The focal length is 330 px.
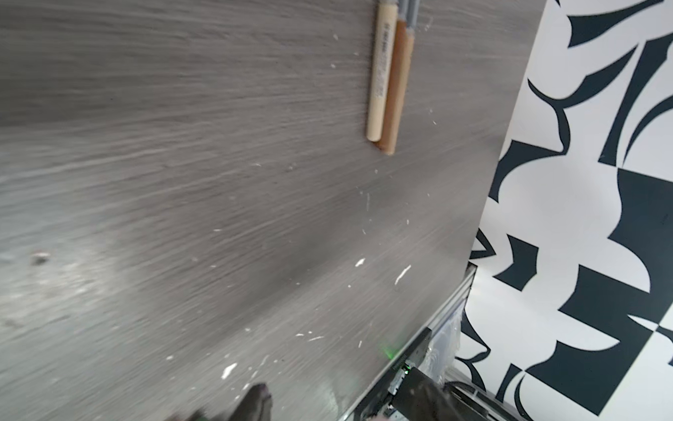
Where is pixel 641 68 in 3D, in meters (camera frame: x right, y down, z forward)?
(0.433, -0.189, 0.475)

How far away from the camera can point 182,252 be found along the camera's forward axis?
160 millimetres

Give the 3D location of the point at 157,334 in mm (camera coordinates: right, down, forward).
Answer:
(-88, 58, 165)

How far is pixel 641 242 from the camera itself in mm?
519

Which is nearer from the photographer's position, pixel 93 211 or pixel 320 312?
pixel 93 211

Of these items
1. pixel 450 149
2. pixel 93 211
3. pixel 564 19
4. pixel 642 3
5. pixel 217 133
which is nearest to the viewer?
pixel 93 211

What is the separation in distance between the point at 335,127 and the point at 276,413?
22.4 centimetres

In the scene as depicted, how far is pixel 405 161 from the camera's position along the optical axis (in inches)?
11.99

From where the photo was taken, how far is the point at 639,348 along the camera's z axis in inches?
21.78

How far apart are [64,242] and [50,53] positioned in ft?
0.197

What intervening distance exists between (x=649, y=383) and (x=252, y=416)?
76.1 cm

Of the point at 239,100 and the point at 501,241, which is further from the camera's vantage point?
the point at 501,241

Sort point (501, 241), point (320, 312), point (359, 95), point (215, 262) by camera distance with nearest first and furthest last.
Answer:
1. point (215, 262)
2. point (359, 95)
3. point (320, 312)
4. point (501, 241)

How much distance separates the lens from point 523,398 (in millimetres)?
712

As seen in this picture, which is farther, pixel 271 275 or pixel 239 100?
pixel 271 275

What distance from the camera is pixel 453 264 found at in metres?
0.565

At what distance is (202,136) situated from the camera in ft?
0.488

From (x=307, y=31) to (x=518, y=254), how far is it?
624 mm

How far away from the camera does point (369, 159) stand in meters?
0.258

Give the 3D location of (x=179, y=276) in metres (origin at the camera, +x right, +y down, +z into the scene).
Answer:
(-0.077, 0.030, 0.163)

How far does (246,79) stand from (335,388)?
1.026 feet

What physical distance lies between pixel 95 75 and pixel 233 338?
5.95 inches

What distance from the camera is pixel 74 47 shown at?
10.7 centimetres
